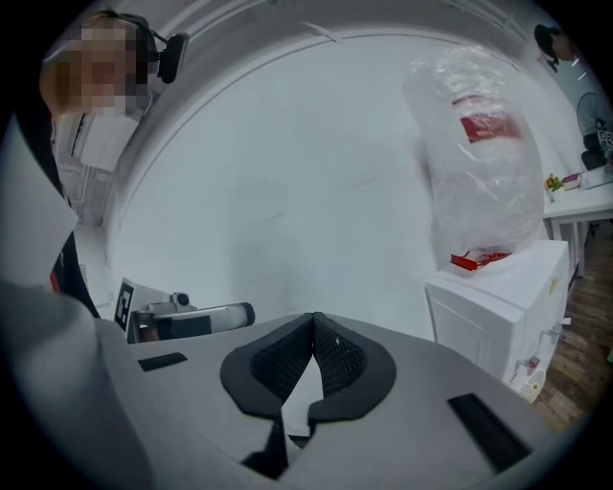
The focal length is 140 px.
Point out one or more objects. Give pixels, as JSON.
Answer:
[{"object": "white box", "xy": [507, 306]}, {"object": "bag", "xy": [473, 153]}]

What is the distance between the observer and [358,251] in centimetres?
38.0

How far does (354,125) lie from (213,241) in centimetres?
62.7

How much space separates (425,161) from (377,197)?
7.77 inches

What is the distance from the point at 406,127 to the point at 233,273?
0.748 m

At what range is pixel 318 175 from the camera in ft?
1.303

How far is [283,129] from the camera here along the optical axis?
417 mm

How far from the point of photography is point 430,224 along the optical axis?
13.03 inches

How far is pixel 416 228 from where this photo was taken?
34.3 centimetres

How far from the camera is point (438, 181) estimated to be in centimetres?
26.4

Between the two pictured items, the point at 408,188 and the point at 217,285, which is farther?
the point at 217,285

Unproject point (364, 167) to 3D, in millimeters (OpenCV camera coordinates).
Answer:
(156, -217, 370)

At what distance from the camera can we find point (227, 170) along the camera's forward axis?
46.5 cm

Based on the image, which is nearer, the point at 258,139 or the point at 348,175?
the point at 348,175

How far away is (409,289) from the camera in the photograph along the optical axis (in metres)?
0.349

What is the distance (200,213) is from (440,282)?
0.812 meters

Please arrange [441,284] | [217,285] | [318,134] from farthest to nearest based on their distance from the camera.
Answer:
[217,285]
[318,134]
[441,284]

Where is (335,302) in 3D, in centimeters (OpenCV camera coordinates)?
(7.5, 17.1, 39.4)
